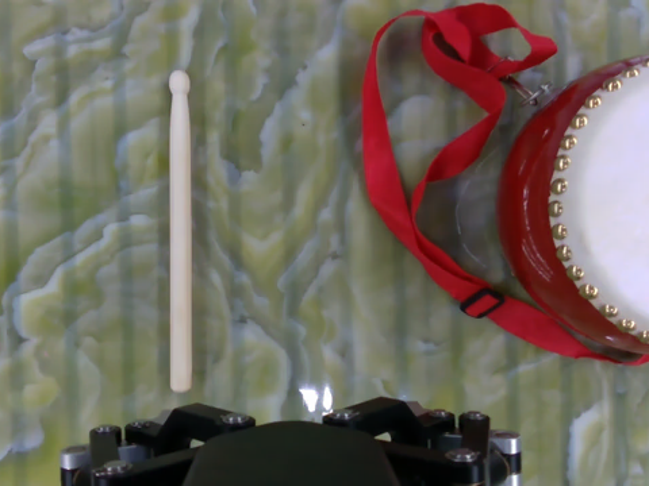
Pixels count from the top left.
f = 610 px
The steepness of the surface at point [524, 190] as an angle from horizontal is 83 deg.
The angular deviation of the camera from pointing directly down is 4 deg.
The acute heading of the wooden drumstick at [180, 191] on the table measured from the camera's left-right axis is 90 deg.
